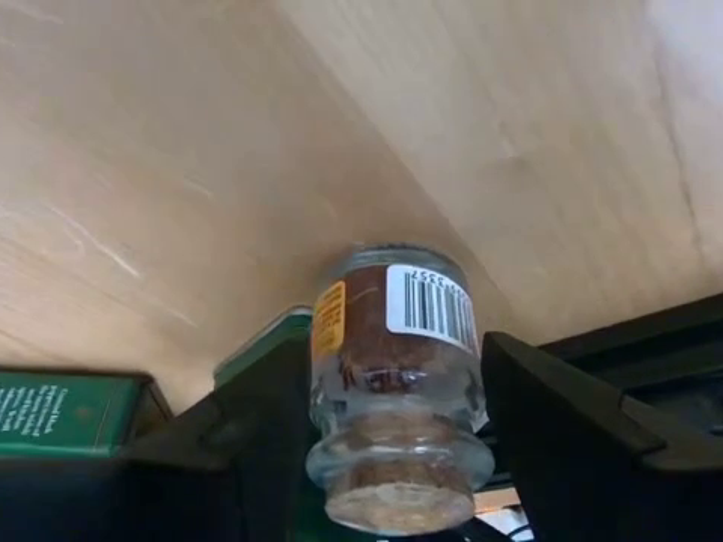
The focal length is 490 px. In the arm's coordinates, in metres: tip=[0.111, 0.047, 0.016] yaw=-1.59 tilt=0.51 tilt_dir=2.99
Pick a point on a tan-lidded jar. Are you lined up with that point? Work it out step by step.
Tan-lidded jar: pixel (396, 381)
Spot straight below the gripper: (397, 354)
Offset right in the picture ≈ 0.000 m
Offset up in the picture ≈ 0.013 m (measured in the arm's xy plane; from this camera angle, the point appears below the landing spot)
Picture right, in the arm's axes = (cos(yaw), sin(yaw)) = (cos(-1.59), sin(-1.59)) = (-0.019, -1.000)
Picture up, in the arm's axes = (-sin(yaw), cos(yaw)) = (1.000, -0.019)
Move = offset right * picture right + offset up * picture up = 0.000 * (-0.019, -1.000) + 0.013 * (1.000, -0.019) = (0.013, 0.000) m
Target = tip + move = (0.111, 0.047) + (0.013, 0.000) = (0.124, 0.047) m
Length of the move = sqrt(0.013^2 + 0.000^2) = 0.013 m
Lined up (within 0.02 m)? 0.013 < 0.02, so yes
